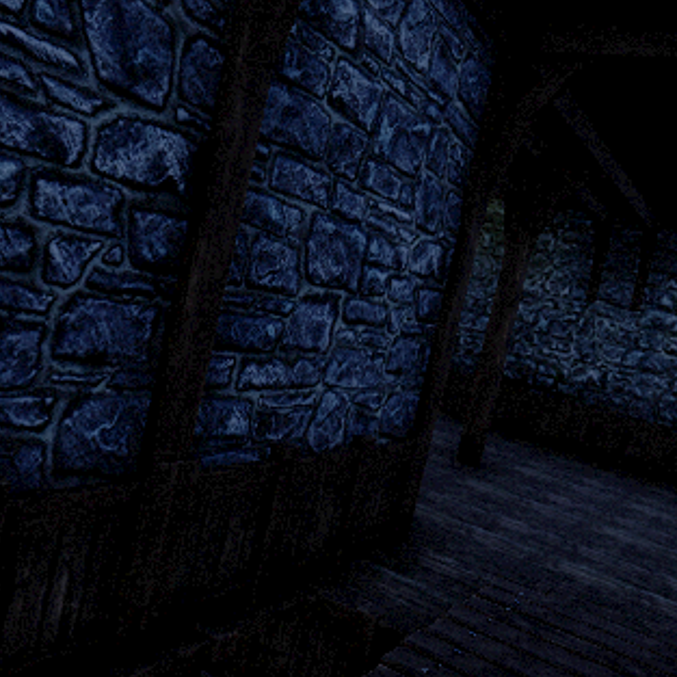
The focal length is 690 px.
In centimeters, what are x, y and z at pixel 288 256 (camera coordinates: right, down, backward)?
(-29, -53, -458)

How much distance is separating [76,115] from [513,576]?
523cm

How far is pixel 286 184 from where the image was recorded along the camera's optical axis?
441cm

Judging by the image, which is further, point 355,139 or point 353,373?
point 353,373

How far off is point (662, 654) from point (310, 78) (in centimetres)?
468

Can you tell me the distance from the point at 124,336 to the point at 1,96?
1214 mm

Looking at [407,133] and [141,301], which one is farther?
[407,133]

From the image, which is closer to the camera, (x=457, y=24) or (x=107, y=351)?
(x=107, y=351)

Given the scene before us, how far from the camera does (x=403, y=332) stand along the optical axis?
19.7 ft

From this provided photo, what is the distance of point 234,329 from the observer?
14.2 ft

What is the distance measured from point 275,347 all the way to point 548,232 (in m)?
11.6

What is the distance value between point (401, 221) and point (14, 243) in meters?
3.07

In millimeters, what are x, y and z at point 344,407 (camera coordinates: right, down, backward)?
(83, 545, -5522)

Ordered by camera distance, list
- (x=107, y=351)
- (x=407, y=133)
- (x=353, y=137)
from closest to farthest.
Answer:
(x=107, y=351)
(x=353, y=137)
(x=407, y=133)

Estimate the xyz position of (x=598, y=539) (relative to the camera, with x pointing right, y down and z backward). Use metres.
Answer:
(3.17, 2.45, -8.00)

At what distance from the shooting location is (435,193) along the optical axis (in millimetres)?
5914

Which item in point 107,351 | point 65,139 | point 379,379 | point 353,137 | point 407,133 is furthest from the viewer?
point 379,379

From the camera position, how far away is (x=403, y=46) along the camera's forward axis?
5.06 m

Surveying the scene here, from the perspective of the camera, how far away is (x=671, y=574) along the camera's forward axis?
284 inches

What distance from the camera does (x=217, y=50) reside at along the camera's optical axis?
377 centimetres

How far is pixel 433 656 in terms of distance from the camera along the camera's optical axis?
13.9 feet

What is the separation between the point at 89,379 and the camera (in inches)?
143

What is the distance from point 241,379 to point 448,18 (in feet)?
10.9
